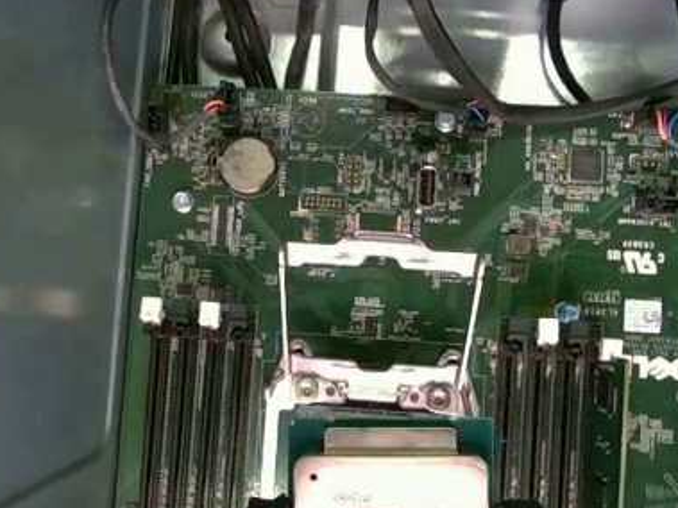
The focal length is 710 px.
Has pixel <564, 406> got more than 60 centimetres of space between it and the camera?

no

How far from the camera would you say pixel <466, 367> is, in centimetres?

25.1 centimetres or so.

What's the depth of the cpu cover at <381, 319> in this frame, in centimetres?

Somewhere near 25.6 centimetres.

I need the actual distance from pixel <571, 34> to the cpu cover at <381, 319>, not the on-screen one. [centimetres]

Around 13.2 centimetres.

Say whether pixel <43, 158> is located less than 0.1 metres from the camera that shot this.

no

